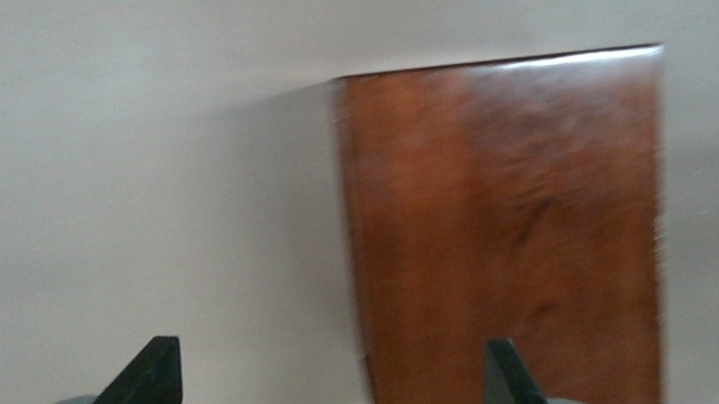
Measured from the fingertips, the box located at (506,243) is 28.4 centimetres away.
